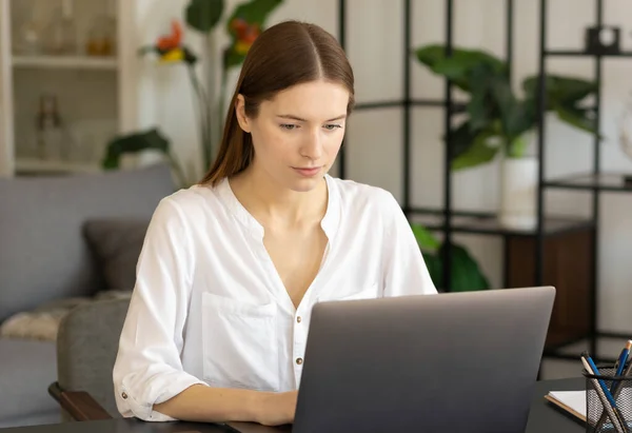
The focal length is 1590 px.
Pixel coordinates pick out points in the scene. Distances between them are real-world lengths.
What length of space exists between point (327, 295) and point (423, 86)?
3450 mm

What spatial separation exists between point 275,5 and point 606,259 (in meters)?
1.56

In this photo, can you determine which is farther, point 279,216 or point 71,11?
point 71,11

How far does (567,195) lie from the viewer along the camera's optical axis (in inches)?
216

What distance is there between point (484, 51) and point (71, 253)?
1646 millimetres

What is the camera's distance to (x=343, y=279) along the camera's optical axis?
8.54ft

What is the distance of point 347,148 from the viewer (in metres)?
6.19

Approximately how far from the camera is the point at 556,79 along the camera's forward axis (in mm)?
5087

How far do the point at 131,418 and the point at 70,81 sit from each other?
14.6 feet

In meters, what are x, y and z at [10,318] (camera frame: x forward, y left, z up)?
(4.99, 0.96, -0.32)

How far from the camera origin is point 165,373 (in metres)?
2.33

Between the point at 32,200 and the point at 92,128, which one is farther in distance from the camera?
the point at 92,128

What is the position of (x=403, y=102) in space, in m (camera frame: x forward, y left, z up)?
(5.83, -0.32, 0.42)

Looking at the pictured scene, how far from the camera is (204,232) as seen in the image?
2562mm

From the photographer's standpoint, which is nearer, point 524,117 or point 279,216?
point 279,216

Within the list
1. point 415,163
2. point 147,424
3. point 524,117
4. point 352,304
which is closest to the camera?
point 352,304

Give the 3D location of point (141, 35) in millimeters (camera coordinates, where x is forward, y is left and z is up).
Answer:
(6292, 691, 718)

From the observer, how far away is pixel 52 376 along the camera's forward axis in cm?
450

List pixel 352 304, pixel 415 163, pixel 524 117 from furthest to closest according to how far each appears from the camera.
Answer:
pixel 415 163 → pixel 524 117 → pixel 352 304

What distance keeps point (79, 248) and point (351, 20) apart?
1601mm

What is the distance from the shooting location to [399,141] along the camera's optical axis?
6.05m

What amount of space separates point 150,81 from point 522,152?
180 centimetres

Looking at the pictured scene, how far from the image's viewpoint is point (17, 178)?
518cm
